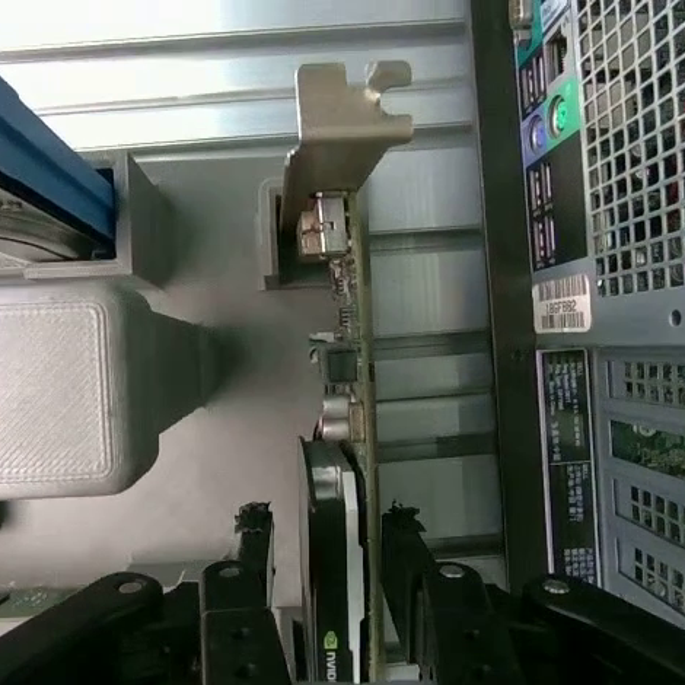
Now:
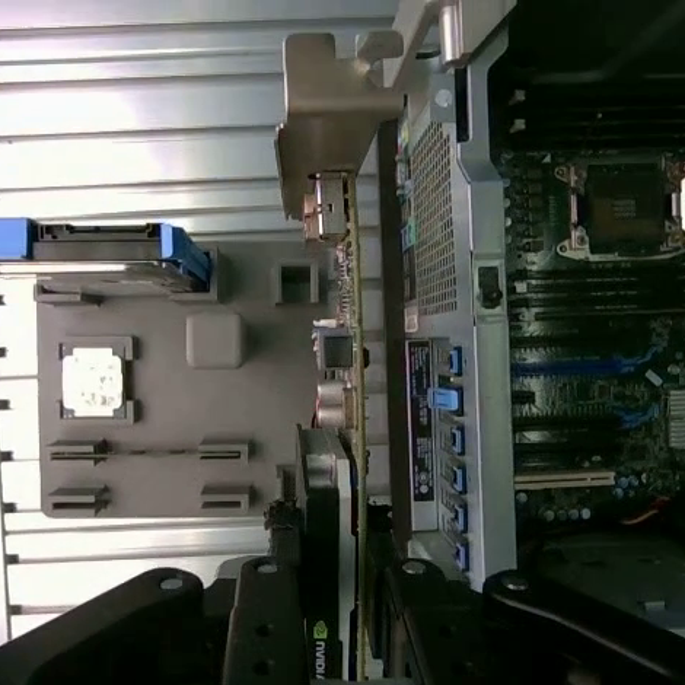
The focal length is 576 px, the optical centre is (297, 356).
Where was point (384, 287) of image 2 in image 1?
[487, 243]
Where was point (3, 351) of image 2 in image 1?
out of view
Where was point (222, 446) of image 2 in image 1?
hidden
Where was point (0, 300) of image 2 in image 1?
out of view
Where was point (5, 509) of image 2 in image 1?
out of view
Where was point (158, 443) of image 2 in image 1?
[40, 573]
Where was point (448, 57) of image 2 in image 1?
out of view
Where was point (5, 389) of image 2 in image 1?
out of view
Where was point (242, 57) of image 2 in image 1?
out of view
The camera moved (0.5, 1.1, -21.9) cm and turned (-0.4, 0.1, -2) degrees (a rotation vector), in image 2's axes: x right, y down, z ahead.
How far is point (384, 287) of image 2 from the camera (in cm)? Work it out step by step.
In image 1: (487, 243)
Lens distortion: small
Without the rotation = (487, 243) rotated by (0.4, -0.1, 2) degrees = (490, 246)
Shift in x = 490 - 384 = 106 px
Pixels from centre = 490 - 297 = 193 px
Depth = (focal length * move right - pixels from centre * move ahead) / shift = (576 * 0.5 - 193 * (-21.9)) / 106 = (288 - (-4226.7)) / 106 = 4514.7 / 106 = 42.6 cm
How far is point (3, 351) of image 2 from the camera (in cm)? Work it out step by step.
In image 1: out of view, so can't triangulate
Depth by eye ≈ 43.8 cm
